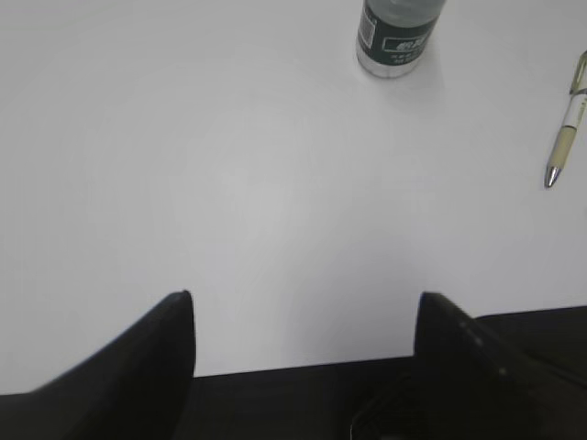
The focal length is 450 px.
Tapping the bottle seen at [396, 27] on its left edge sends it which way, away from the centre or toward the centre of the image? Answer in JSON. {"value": "away from the centre"}
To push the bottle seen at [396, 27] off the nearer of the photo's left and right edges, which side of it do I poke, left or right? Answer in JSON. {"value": "left"}
